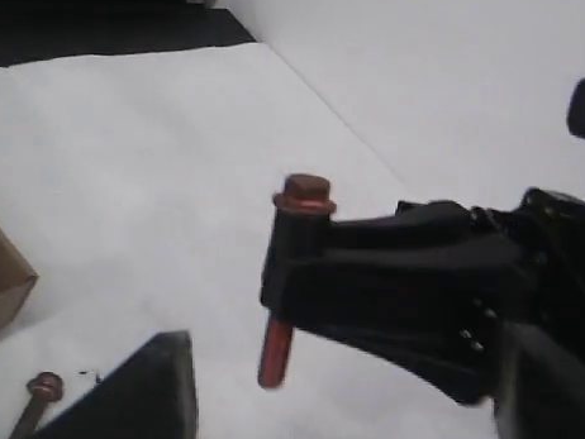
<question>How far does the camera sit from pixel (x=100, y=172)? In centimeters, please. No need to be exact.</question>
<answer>50 centimeters</answer>
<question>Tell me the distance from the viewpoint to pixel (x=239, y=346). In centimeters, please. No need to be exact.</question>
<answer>47 centimeters</answer>
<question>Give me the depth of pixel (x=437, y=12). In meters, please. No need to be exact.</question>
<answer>0.65 meters</answer>
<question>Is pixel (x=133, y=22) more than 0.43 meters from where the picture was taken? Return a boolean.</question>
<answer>true</answer>
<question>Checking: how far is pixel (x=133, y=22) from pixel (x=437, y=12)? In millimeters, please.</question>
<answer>320 millimeters</answer>
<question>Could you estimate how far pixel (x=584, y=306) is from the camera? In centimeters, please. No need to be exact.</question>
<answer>19 centimeters</answer>
